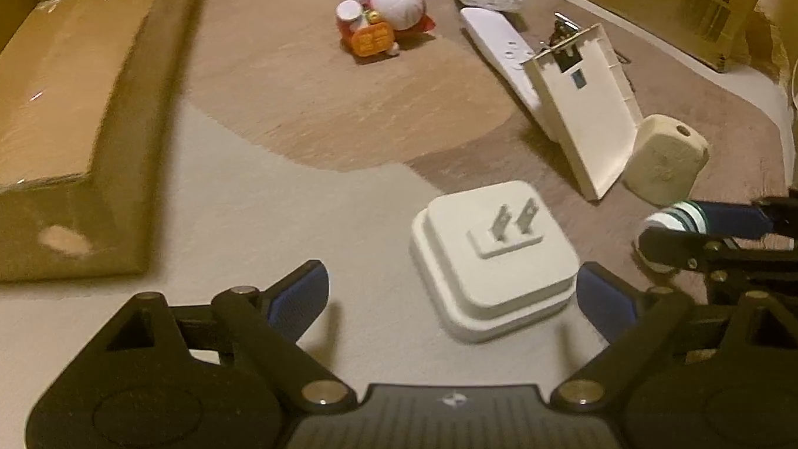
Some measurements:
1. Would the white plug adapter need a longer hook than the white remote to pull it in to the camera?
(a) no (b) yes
a
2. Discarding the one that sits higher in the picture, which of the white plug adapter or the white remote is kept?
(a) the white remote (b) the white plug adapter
b
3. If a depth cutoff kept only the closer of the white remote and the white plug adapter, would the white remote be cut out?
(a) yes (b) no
a
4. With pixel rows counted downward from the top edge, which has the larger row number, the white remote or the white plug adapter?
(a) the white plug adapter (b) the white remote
a
